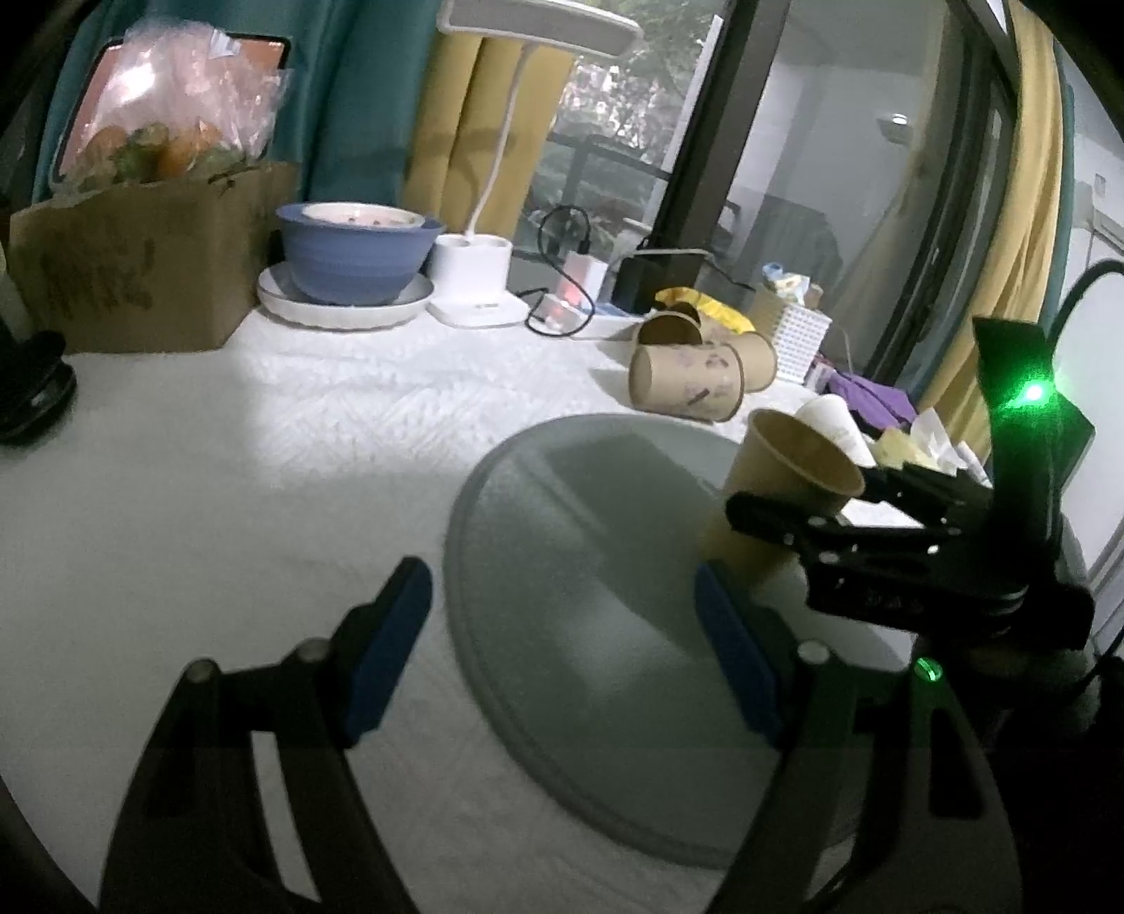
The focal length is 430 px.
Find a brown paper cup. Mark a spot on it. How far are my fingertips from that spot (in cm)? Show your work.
Where the fingertips would meet: at (558, 566), depth: about 13.1 cm
Brown paper cup: at (693, 382), depth: about 33.0 cm
Forward = object depth - fingertip depth = 33.0 - 13.1 = 19.9 cm
Right of the fingertips: about 10.7 cm
Down from the fingertips: about -9.2 cm
Distance = sqrt(forward^2 + right^2 + down^2) = sqrt(19.9^2 + 10.7^2 + (-9.2)^2) = 24.4 cm
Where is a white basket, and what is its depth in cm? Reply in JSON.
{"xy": [794, 328], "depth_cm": 52.9}
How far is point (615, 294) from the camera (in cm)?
51.3
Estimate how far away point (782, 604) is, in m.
0.207
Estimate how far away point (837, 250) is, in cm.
73.8
